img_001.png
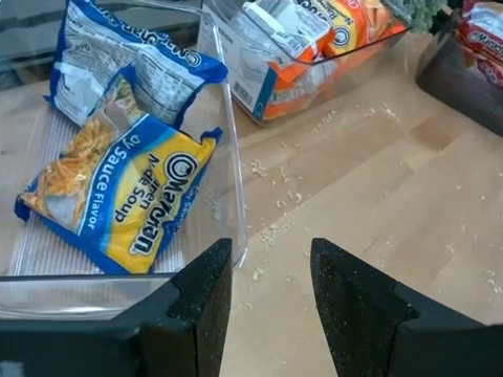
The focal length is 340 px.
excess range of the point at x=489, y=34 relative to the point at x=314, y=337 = 211 millimeters
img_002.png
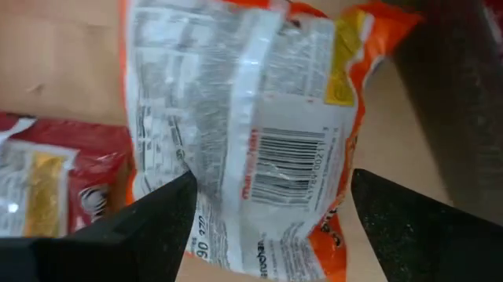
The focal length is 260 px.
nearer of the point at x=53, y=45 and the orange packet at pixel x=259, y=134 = the orange packet at pixel x=259, y=134
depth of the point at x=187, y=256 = 145 millimeters
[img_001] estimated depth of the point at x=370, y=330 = 66 millimeters
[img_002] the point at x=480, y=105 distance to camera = 96 millimeters
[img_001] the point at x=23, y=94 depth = 302 millimeters
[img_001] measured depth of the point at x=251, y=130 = 374 millimeters
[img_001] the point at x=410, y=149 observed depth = 452 millimeters
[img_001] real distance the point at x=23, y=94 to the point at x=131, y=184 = 160 millimeters
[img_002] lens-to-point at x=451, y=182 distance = 128 millimeters
